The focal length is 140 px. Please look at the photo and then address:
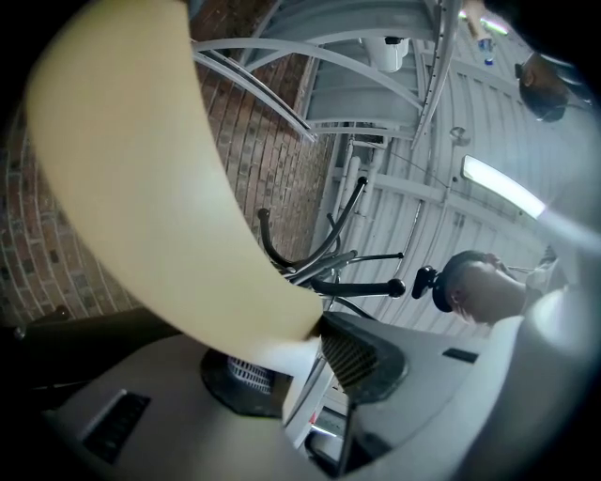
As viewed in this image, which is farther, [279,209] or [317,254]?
[279,209]

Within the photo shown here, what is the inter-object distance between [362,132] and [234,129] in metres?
0.593

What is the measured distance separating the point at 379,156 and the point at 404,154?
44.0 centimetres

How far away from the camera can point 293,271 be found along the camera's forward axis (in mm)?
188

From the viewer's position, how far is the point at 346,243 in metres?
1.343

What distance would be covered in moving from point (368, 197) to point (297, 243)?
743mm

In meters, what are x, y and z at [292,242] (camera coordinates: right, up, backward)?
(-0.071, -0.004, -1.168)

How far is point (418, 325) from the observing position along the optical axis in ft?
4.304

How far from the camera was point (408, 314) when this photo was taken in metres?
1.375

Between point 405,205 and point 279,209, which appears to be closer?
point 279,209

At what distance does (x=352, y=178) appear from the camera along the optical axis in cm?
115.3

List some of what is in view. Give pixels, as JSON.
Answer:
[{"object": "white strip lamp", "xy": [503, 185]}, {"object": "pale wooden hanger", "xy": [141, 159]}]

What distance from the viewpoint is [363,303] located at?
65.80 inches

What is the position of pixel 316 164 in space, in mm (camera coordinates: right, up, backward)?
(132, 646, -1088)

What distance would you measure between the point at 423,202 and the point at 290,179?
1.378 metres

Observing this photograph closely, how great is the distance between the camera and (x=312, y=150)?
3.159ft

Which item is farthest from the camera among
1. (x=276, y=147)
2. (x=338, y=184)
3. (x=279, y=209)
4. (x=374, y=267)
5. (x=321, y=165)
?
(x=374, y=267)

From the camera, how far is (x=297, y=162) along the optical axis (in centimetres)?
87.6
